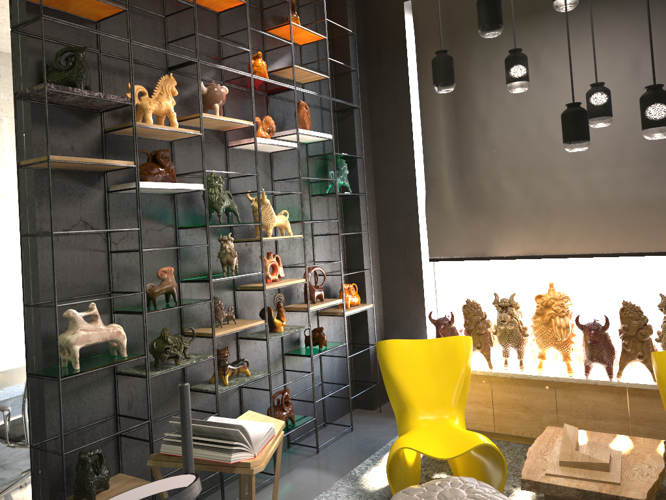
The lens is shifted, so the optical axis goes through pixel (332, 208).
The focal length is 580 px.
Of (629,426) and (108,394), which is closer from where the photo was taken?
(108,394)

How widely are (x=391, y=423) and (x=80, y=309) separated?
2.85m

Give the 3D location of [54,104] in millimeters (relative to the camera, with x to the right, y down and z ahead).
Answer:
(-1445, -539, 2989)

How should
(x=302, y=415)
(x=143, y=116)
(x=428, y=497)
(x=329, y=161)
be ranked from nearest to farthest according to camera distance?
(x=428, y=497) < (x=143, y=116) < (x=302, y=415) < (x=329, y=161)

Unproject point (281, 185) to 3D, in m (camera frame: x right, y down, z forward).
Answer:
(-0.41, -0.18, 4.58)

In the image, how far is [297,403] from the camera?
14.9 feet

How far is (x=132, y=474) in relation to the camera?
3.23 m

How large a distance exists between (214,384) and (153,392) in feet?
1.31

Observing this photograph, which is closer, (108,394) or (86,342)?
(86,342)

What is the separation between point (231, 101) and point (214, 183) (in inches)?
31.9

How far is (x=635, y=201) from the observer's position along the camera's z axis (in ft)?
14.1

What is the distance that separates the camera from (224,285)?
3.95 metres

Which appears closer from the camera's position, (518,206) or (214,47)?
(214,47)

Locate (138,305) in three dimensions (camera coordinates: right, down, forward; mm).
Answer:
(-1132, 562, 3343)

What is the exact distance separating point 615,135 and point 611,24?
2.77ft

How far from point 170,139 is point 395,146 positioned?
239 cm

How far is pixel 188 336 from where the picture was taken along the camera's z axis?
11.8 ft

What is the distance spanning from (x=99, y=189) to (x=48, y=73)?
656 millimetres

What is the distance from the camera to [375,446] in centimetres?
433

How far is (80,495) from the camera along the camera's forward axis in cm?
278

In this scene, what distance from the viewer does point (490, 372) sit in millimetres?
4244

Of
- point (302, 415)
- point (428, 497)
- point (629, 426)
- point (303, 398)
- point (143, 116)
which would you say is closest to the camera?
point (428, 497)

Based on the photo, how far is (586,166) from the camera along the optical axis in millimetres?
4487
